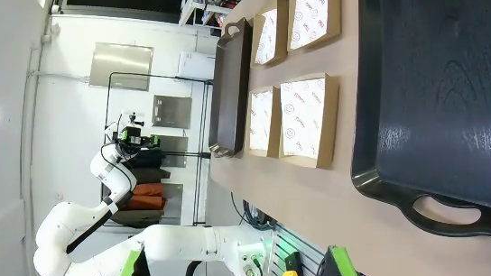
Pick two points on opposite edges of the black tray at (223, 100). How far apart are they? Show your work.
Actual size: about 41.5 cm
Opposite edges: (225, 155), (235, 23)
Size in pixels = sqrt((235 - 225)^2 + (155 - 23)^2) = 132 px
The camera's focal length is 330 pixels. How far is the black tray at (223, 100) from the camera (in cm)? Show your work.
Depth = focal length * actual size / size in pixels = 330 * 41.5 / 132 = 103.8 cm
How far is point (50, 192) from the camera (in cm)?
388.9
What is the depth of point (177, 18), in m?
4.29
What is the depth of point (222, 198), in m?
3.96
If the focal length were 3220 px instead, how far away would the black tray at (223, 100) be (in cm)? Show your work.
Depth = focal length * actual size / size in pixels = 3220 * 41.5 / 132 = 1012.3 cm
